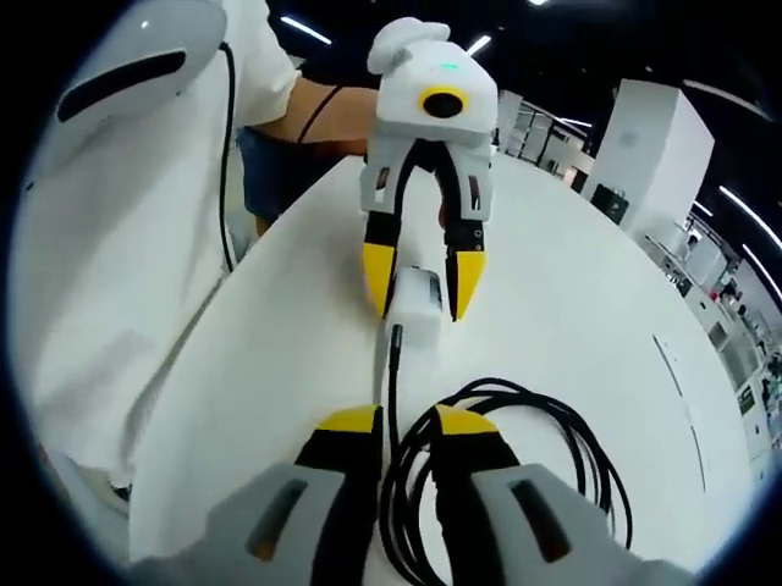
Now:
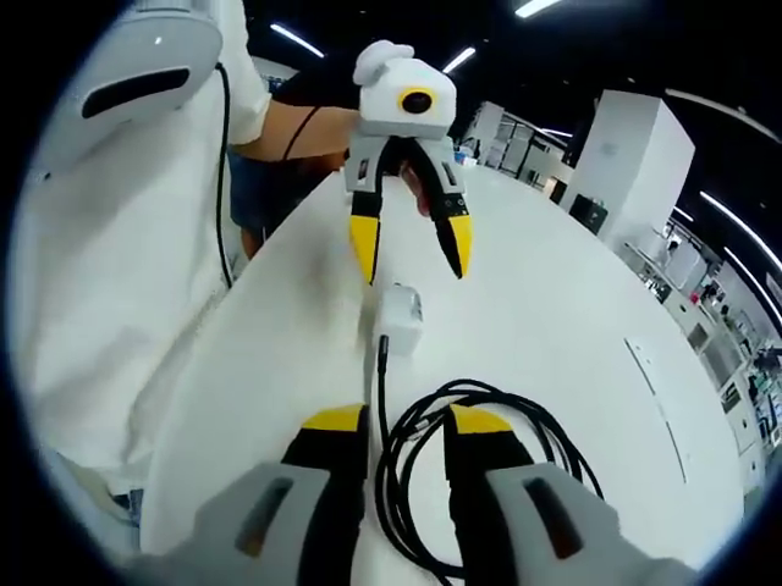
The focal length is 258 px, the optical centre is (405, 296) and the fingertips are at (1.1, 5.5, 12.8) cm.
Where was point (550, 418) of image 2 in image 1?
[581, 421]
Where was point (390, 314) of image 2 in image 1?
[404, 300]
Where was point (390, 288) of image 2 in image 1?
[406, 271]
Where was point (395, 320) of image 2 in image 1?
[410, 307]
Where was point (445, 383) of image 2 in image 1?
[468, 384]
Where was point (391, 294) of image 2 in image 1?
[407, 278]
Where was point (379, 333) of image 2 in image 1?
[392, 323]
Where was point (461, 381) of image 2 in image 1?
[486, 381]
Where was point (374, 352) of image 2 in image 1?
[386, 344]
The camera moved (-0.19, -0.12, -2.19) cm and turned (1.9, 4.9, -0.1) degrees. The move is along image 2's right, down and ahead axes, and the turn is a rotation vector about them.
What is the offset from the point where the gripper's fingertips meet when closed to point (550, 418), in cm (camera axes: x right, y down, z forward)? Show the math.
In image 1: (581, 421)
Lens distortion: too large to triangulate
Depth by eye ≈ 18.0 cm
Right of the camera ≈ 12.6 cm
Down from the camera ≈ 10.5 cm
Offset = (right, down, depth) - fingertips = (12.6, 10.5, 18.0) - (1.1, 5.5, 12.8) = (11.5, 5.0, 5.2) cm
Between the fingers? no
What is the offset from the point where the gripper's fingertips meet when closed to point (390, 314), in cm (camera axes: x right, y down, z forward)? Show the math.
In image 1: (404, 300)
Lens distortion: small
Without the rotation = (404, 300) rotated by (-1.9, -4.9, 0.1) degrees = (382, 309)
Shift in x = 382 - 390 = -8 px, too small to triangulate
Depth by eye ≈ 19.5 cm
Right of the camera = (x - centre x) * depth / focal length = (390 - 405) * 19.5 / 258 = -1.1 cm
Down from the camera = (y - centre y) * depth / focal length = (314 - 296) * 19.5 / 258 = 1.4 cm
Offset = (right, down, depth) - fingertips = (-1.1, 1.4, 19.5) - (1.1, 5.5, 12.8) = (-2.2, -4.1, 6.7) cm
Between the fingers? no
